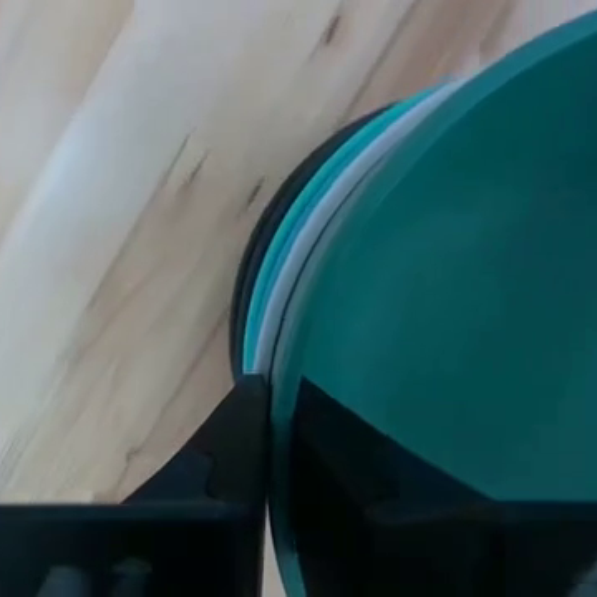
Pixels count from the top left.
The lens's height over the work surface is 9.3 inches.
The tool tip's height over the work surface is 5.3 inches.
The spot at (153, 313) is 0.0 inches above the work surface.
